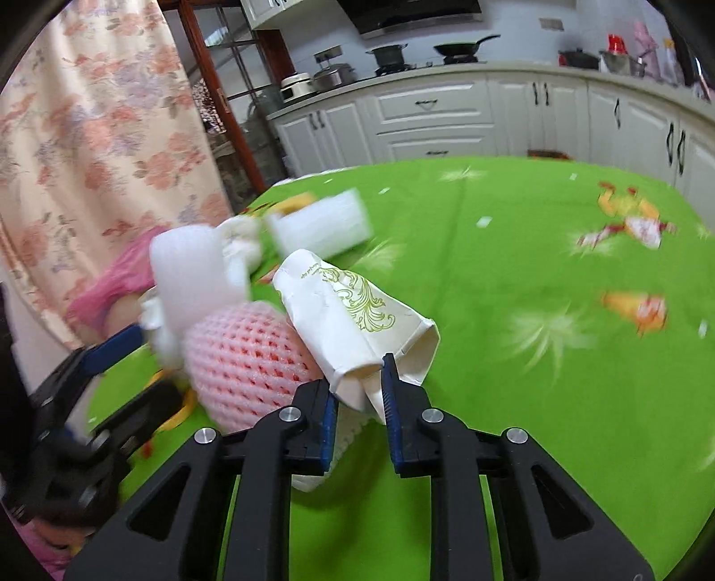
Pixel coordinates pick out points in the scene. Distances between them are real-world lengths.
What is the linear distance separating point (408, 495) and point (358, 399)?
63 millimetres

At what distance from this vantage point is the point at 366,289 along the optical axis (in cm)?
13.4

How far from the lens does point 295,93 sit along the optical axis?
1599 mm

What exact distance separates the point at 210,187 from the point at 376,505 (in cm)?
86.7

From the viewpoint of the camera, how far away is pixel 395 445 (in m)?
0.071

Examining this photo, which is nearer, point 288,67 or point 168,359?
point 168,359

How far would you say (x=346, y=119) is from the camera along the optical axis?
152.6 centimetres

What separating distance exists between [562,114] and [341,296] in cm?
165.9

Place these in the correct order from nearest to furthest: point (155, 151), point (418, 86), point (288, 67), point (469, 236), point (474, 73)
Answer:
point (469, 236)
point (155, 151)
point (474, 73)
point (418, 86)
point (288, 67)

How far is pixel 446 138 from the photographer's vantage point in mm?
1371

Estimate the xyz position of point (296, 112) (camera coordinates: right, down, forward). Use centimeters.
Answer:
(-43.7, -128.2, 159.4)

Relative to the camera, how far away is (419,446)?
69 mm

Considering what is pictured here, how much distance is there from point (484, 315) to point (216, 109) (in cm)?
215.9

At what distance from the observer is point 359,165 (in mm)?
1751

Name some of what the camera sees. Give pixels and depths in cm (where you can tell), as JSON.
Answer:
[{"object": "white foam sheet", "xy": [192, 273], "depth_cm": 16.0}, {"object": "paper cup", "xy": [353, 313], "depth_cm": 12.4}, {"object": "pink foam net sleeve", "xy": [244, 362]}, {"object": "desk", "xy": [514, 277], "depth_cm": 18.1}, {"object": "white foam block", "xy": [322, 224], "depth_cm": 22.3}]

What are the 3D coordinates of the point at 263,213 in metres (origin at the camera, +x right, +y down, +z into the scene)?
(-0.166, -0.143, 0.445)

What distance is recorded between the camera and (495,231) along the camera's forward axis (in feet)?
0.744

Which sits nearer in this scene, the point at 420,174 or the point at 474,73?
the point at 420,174
